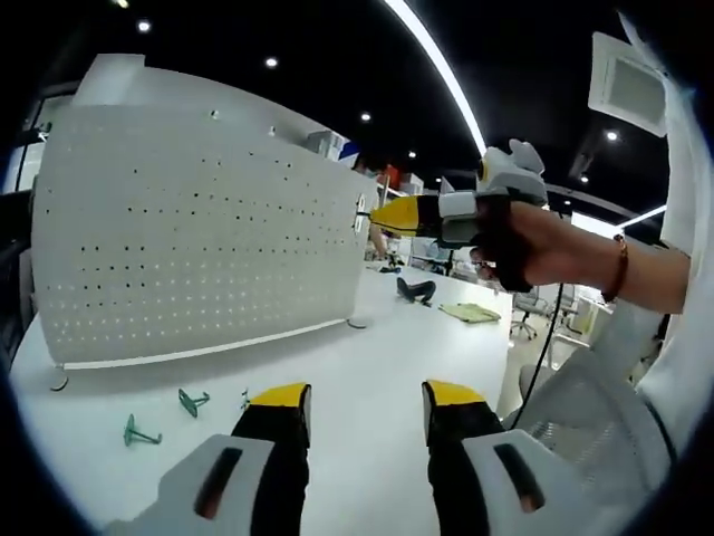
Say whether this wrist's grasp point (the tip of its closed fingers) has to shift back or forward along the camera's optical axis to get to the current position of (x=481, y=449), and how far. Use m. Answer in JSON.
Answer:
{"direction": "back", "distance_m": 0.075}

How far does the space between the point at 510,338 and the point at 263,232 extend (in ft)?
11.038

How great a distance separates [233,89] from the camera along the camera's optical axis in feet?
6.154

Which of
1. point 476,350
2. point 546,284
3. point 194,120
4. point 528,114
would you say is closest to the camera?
point 546,284

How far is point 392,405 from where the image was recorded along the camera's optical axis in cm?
31.4

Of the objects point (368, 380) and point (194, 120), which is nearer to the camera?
point (194, 120)

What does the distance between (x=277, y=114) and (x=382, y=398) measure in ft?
11.096

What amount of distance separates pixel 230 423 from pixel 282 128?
3.374 meters

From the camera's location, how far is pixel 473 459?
0.046m

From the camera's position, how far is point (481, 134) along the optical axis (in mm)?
2451

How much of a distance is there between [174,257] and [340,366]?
13.00 inches

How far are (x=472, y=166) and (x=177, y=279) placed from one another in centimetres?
542.8

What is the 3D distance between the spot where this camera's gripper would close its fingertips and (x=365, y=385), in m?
0.266

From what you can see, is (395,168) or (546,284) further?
(395,168)

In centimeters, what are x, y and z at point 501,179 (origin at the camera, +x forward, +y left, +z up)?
(18.1, -13.0, 8.8)

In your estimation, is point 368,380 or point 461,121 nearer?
point 368,380

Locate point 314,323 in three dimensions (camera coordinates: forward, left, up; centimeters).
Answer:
(53.1, 11.3, -11.5)

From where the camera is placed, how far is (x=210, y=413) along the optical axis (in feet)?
0.683

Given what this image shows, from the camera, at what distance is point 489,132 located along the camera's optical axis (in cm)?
283.2

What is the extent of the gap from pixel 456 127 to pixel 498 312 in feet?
10.977

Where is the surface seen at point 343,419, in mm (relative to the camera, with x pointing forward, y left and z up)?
(269, 26, -193)

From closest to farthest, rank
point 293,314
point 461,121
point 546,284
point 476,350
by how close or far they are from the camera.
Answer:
1. point 546,284
2. point 293,314
3. point 476,350
4. point 461,121

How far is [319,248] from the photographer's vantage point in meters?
0.486

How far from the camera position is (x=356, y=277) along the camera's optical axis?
61.3cm

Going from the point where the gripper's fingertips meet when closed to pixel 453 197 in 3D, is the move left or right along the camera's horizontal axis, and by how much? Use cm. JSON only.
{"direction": "right", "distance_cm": 7.8}

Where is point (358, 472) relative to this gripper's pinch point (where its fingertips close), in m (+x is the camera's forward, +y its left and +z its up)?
(0.060, 0.002, -0.161)

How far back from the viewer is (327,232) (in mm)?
493
